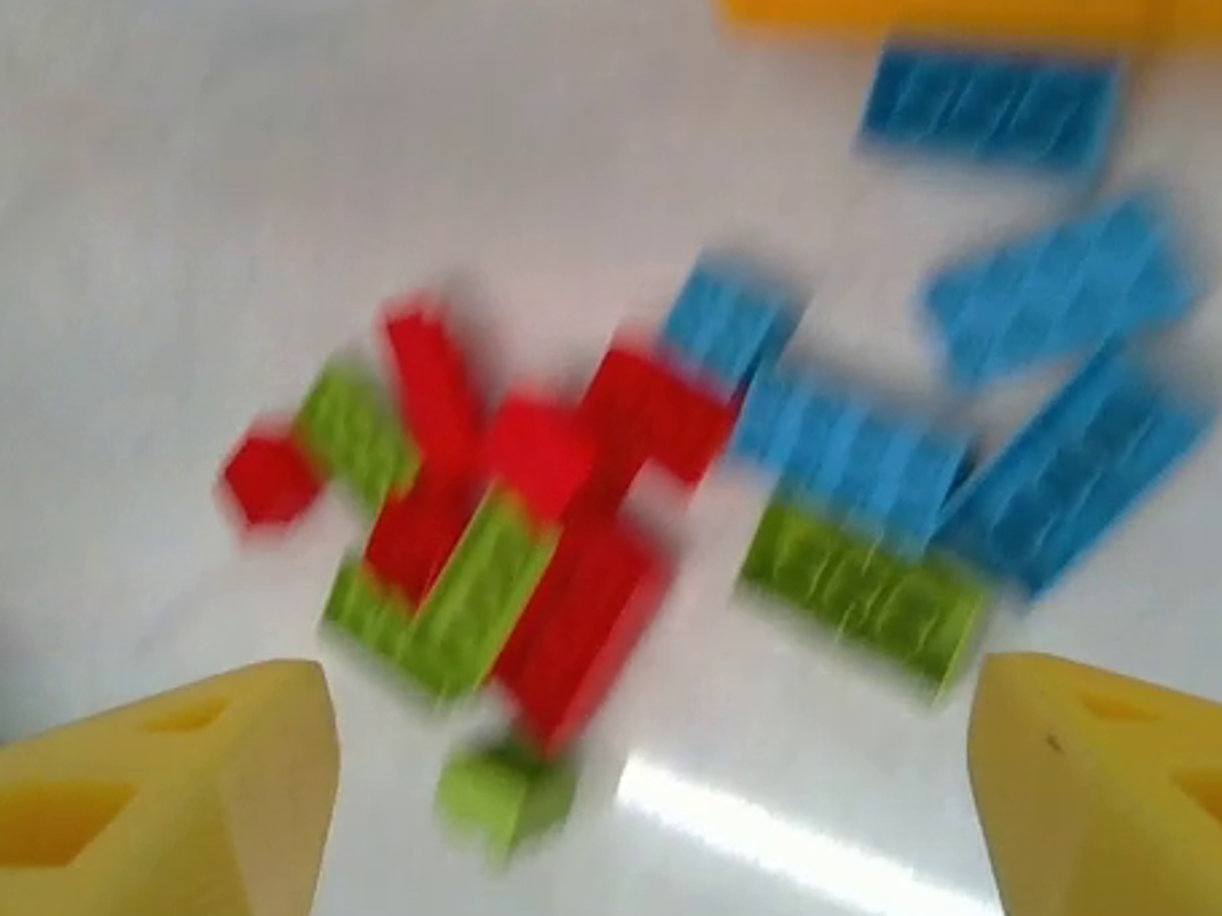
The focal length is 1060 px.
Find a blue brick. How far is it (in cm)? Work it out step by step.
Location: (1094, 280)
Edges: (944, 337), (1177, 247)
Size in the image = sqrt((1177 - 944)**2 + (337 - 247)**2) = 250 px
Physical size ~ 6.0 cm
Depth = focal length * physical size / size in the image = 1060 * 6.0 / 250 = 25.4 cm
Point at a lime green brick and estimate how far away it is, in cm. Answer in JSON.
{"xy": [350, 428], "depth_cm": 39.9}
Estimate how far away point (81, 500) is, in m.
0.496
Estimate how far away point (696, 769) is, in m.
0.322
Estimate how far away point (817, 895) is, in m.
0.298
